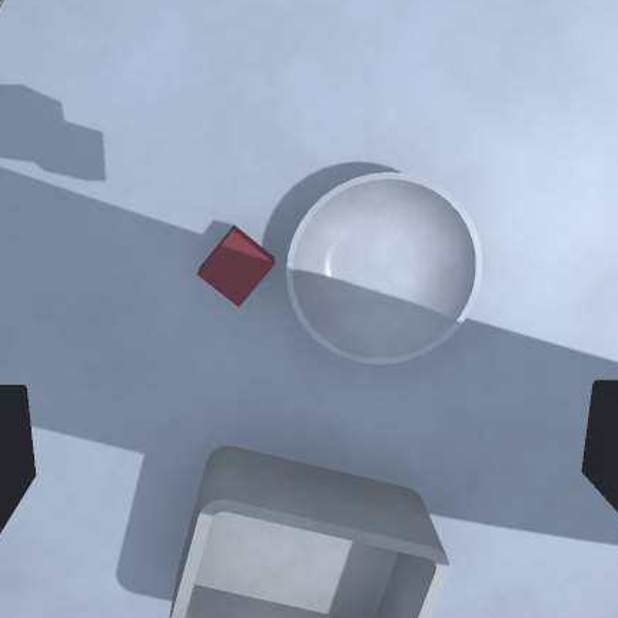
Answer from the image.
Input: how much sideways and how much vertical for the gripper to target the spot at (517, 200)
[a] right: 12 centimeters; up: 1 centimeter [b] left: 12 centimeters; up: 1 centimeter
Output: a
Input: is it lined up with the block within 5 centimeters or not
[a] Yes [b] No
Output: a
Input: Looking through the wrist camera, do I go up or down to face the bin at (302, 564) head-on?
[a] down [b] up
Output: a
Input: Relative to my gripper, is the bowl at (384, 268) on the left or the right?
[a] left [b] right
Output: b
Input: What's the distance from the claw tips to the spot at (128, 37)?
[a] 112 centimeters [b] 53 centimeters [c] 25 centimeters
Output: c
